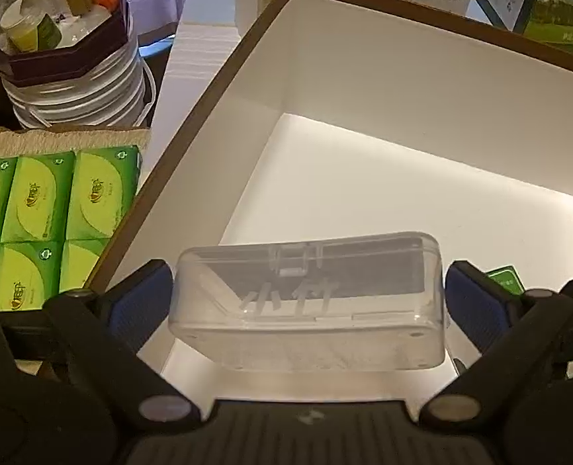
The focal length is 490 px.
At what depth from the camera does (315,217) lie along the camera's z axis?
310mm

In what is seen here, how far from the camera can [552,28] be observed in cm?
38.6

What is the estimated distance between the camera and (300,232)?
0.304m

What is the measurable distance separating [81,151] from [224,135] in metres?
0.384

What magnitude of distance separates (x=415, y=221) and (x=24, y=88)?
0.760 meters

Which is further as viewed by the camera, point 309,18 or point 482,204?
point 482,204

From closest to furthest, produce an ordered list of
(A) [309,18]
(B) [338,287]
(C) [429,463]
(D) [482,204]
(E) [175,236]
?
1. (C) [429,463]
2. (B) [338,287]
3. (E) [175,236]
4. (A) [309,18]
5. (D) [482,204]

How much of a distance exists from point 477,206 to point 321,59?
145mm

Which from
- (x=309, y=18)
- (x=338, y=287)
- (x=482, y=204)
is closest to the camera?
(x=338, y=287)

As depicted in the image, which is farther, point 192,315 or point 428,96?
point 428,96

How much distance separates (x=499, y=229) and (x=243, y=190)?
17.2 centimetres

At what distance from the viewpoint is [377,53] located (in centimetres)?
28.7

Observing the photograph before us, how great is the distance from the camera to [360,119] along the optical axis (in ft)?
1.105

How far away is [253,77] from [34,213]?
37.2 cm

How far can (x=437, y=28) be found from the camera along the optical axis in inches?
10.21

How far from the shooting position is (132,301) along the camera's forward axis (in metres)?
0.118

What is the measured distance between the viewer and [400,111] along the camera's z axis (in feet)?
1.046

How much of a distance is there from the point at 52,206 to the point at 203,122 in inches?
14.92

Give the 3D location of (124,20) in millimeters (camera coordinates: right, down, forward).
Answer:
(-306, -380, 817)

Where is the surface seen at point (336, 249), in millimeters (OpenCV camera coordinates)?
(14, 5, 138)

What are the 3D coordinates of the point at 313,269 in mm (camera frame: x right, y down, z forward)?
(7, 10, 136)

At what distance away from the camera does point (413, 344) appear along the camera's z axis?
0.418 feet
